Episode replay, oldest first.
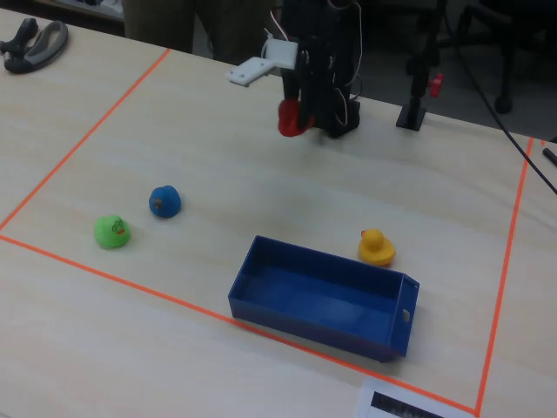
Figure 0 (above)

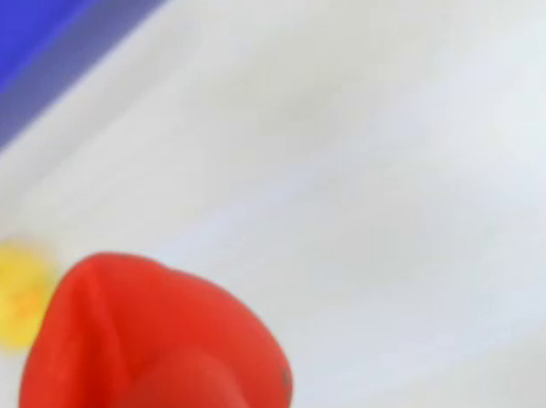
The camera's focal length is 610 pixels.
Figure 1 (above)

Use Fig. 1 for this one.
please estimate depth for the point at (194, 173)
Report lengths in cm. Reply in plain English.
Its depth is about 27.7 centimeters.
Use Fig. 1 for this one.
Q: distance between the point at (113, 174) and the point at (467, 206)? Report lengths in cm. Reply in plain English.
~14.9 centimeters
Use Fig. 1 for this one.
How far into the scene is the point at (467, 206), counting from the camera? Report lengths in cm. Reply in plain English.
Its depth is about 25.6 centimeters.
